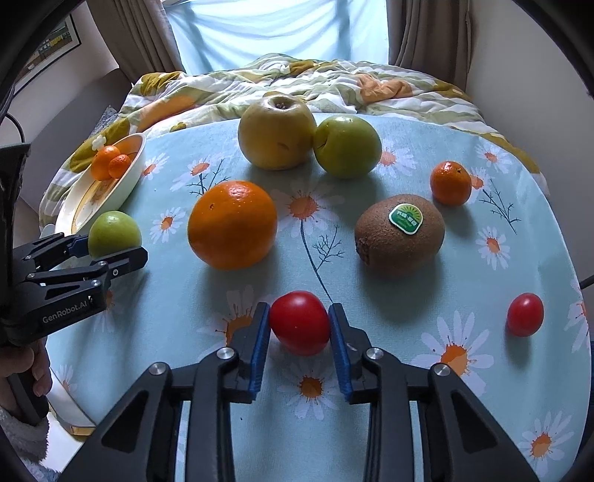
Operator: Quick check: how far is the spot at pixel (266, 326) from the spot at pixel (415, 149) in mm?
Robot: 217
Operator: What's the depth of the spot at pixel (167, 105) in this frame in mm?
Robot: 636
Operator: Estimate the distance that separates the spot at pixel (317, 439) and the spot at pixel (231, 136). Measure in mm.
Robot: 302
